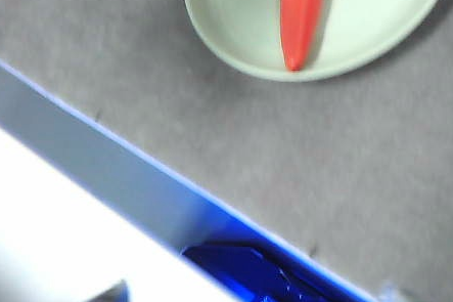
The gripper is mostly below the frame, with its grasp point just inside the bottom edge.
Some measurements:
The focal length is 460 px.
Query: Robot self-check: advance 10 centimeters in gripper direction; still short of the plate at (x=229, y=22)? (yes/no)
Result: Yes
Query: How far across, left or right, is the plate from the jaws? Round it.
Result: Left: 2 centimeters
